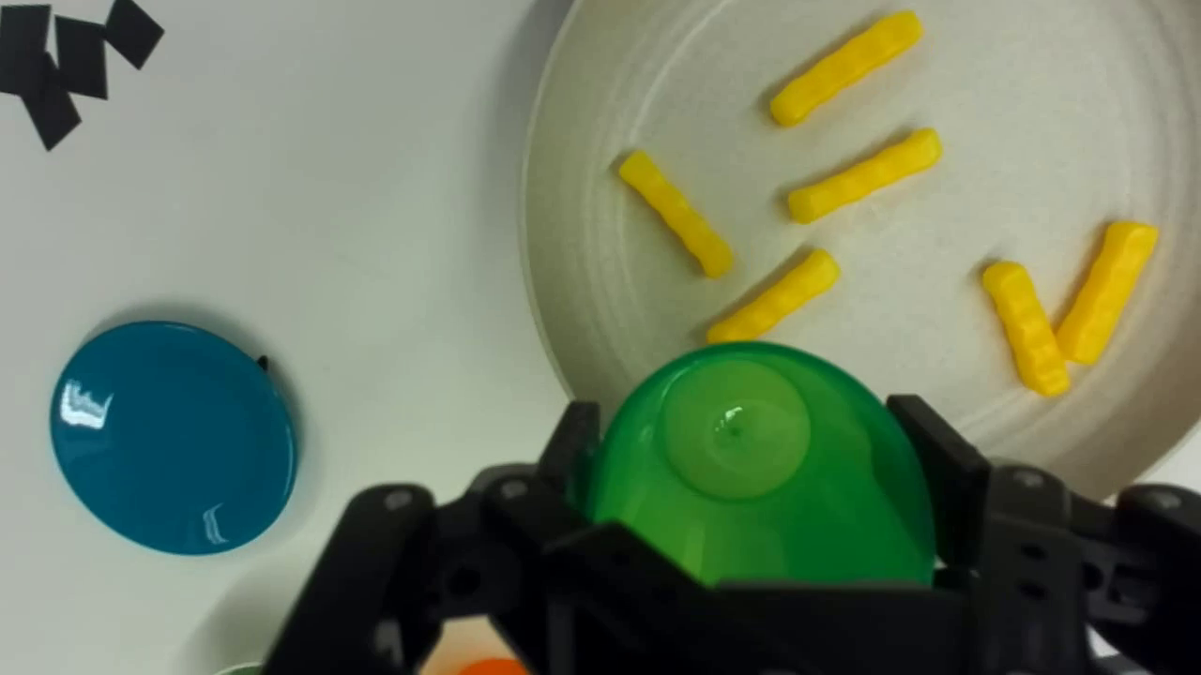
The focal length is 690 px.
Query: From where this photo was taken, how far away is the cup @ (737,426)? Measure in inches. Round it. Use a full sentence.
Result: The z-distance from the camera to the cup @ (737,426) is 6 in.
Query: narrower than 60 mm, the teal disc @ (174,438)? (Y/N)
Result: N.
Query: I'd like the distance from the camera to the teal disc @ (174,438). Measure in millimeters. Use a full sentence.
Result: The teal disc @ (174,438) lies at roughly 276 mm from the camera.
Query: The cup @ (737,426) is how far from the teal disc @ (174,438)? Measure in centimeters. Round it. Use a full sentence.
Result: The Euclidean distance from the teal disc @ (174,438) to the cup @ (737,426) measures 24 cm.
